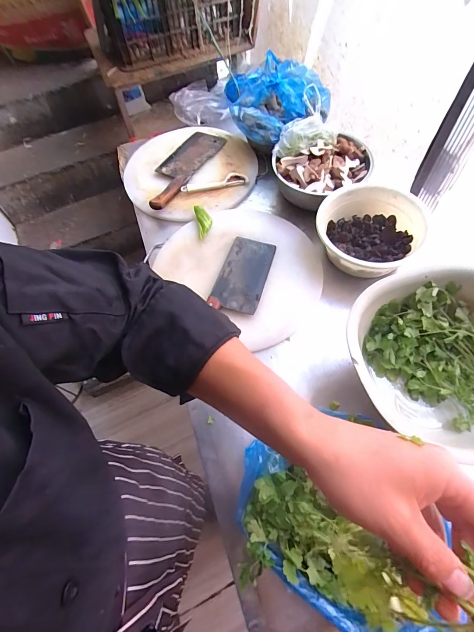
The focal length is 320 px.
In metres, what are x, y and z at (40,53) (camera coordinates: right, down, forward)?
(-0.860, -1.152, 1.405)

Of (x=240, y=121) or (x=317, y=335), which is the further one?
(x=240, y=121)

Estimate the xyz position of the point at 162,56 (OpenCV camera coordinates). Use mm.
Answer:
(-272, -943, 1166)

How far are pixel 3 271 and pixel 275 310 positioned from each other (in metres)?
0.497

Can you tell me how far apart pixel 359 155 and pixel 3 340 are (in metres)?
0.832

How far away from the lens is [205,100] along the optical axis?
119.9 centimetres

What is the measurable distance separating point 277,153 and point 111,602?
836 millimetres

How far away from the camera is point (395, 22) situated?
2.824 ft

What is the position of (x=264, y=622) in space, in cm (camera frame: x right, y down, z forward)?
(3.7, 41.7, 43.7)

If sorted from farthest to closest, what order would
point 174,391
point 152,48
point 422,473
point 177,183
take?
1. point 152,48
2. point 177,183
3. point 174,391
4. point 422,473

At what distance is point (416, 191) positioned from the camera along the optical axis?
827 mm

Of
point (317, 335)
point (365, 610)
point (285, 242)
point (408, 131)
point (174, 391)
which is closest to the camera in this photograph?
point (174, 391)

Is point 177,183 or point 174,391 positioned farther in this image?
point 177,183

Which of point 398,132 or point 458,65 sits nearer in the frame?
point 458,65

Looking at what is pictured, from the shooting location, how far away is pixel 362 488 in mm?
207

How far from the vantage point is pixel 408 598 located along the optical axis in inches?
9.74

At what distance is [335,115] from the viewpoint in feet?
3.882

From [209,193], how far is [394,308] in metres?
0.534

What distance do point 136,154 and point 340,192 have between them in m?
0.573

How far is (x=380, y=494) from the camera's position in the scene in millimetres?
204

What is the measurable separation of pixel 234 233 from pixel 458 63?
2.177 ft

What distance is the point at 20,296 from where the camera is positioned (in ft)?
0.776

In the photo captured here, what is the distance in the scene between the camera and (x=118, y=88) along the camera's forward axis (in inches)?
44.98
